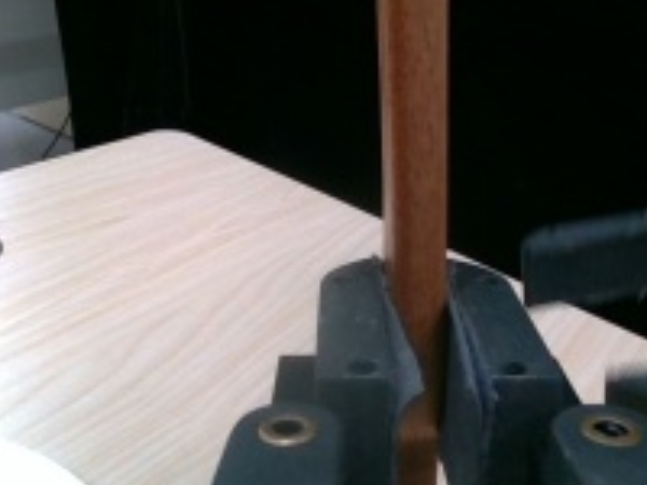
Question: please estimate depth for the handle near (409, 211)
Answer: Its depth is about 0.090 m.

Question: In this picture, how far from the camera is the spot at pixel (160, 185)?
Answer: The spot at pixel (160, 185) sits about 0.558 m away.

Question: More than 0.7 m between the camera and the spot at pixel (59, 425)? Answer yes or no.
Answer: no

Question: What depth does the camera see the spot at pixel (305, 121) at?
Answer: I'd say 1.441 m.

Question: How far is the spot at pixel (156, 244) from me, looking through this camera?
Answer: 0.481 m from the camera.

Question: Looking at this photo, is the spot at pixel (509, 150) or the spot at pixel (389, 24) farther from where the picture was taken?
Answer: The farther one is the spot at pixel (509, 150).

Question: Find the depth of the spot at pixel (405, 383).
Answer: Looks like 0.085 m.

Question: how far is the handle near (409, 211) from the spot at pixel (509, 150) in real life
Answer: roughly 1.198 m

